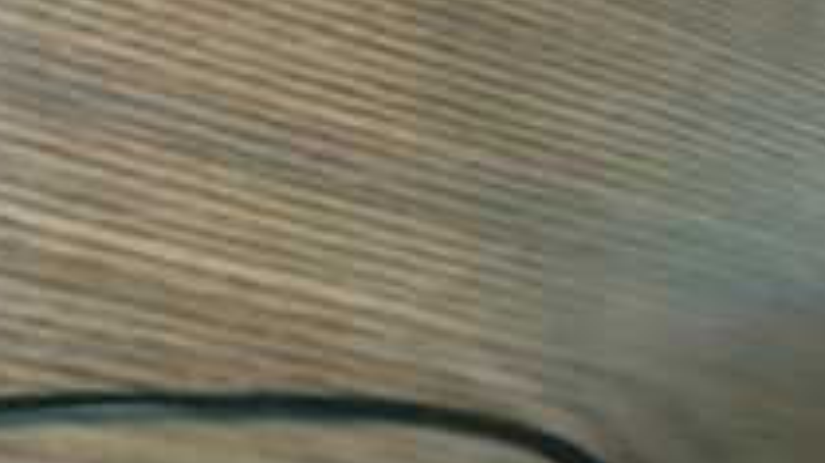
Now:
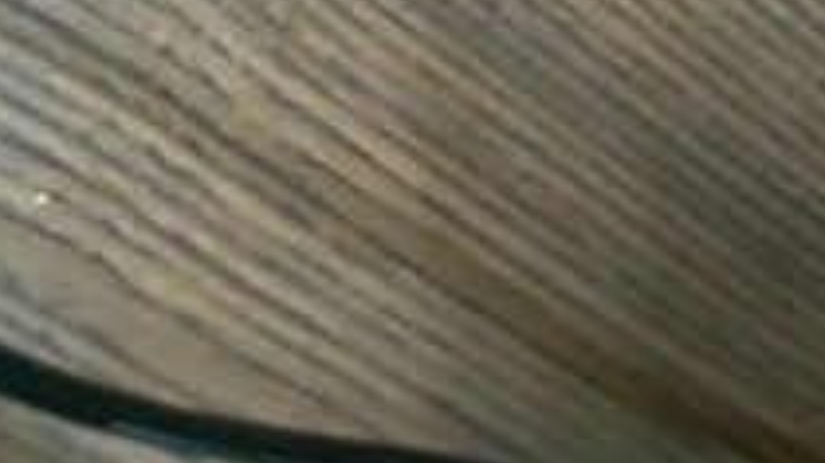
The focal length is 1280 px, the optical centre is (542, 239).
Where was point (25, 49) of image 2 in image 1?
out of view
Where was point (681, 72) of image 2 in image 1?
[150, 55]
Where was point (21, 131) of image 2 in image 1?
out of view
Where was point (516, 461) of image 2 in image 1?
[142, 394]
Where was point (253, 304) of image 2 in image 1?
out of view
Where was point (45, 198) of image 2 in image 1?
out of view
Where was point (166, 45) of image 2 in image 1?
out of view
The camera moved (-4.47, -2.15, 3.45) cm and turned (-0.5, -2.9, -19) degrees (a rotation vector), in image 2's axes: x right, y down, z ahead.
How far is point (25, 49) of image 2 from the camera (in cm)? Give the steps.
Match in image 1: out of view, so can't triangulate
Depth ≈ 11.3 cm
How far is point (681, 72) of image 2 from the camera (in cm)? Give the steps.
Match in image 1: (150, 55)
Lens distortion: small
Corrected for the turn = (150, 55) rotated by (0.5, 2.9, 19) degrees = (300, -60)
Disparity in x = 300 - 681 = -381 px
Pixels from centre = 300 - 542 = -242 px
Depth = (focal length × move right - pixels from centre × move ahead) / disparity = (1280 × (-4.47) - (-242) × 3.45) / (-381) = (-5721.6 - (-834.9)) / (-381) = -4886.7 / (-381) = 12.8 cm
